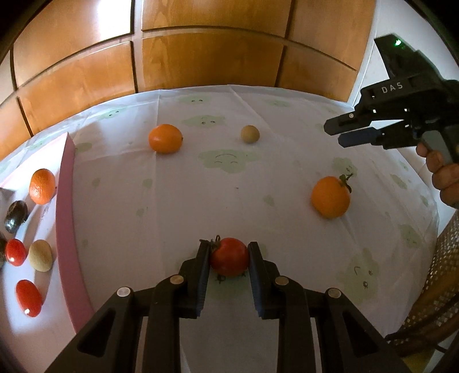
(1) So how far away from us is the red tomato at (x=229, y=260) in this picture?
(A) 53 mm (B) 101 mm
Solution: B
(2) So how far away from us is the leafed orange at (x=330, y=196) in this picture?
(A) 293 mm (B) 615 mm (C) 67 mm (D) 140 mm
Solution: D
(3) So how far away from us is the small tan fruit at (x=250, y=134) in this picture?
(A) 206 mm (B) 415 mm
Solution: A
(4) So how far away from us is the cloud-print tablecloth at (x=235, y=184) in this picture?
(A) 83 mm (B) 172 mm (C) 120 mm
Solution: B
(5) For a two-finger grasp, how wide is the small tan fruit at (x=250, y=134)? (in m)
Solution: 0.024 m
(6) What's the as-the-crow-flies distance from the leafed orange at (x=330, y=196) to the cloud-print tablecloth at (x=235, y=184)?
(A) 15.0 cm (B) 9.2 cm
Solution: B
